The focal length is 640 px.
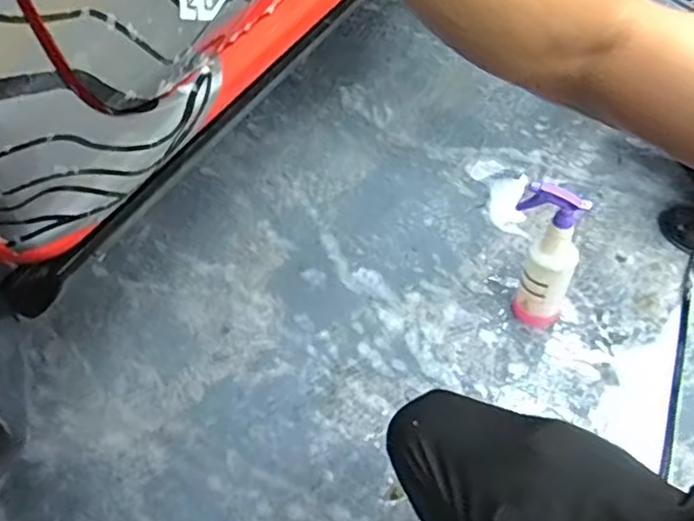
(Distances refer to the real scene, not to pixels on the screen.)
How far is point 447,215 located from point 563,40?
1.018 m

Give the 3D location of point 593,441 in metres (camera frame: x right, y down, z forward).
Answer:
(0.265, 0.195, 0.683)

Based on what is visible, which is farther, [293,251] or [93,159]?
[293,251]

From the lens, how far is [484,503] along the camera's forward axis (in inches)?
24.98

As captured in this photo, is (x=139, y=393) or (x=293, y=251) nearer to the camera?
(x=139, y=393)

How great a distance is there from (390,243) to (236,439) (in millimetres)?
501

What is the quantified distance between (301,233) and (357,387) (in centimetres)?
37.8

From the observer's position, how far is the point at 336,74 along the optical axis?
1658 mm

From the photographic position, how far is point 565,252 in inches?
41.27

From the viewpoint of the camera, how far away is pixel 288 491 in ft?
3.148

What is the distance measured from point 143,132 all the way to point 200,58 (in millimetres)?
94

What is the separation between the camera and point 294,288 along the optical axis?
1.230 m

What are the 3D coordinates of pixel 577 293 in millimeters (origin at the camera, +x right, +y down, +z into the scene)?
(434, 62, 1199)

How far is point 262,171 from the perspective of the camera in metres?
1.452

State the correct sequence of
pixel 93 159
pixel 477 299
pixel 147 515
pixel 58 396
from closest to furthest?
pixel 93 159
pixel 147 515
pixel 58 396
pixel 477 299

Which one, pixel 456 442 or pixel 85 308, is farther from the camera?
pixel 85 308

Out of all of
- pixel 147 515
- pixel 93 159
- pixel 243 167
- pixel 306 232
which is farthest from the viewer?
pixel 243 167

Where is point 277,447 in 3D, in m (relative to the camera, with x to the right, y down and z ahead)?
(-0.110, 0.295, 1.002)

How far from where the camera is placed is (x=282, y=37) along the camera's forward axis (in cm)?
59.8

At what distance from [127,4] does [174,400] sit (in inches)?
31.36

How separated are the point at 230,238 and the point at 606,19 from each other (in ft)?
3.497

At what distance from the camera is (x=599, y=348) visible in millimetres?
1111

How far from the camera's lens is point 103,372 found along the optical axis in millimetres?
1108
